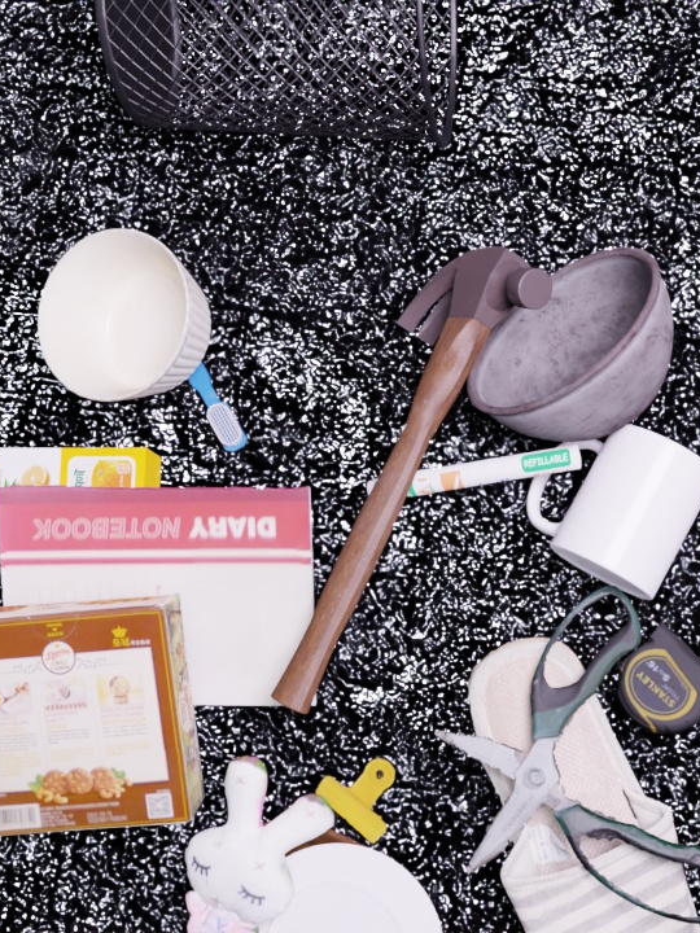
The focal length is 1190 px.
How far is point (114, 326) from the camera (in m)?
0.779
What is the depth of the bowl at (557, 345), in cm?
77.2
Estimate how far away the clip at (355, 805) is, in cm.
78.3
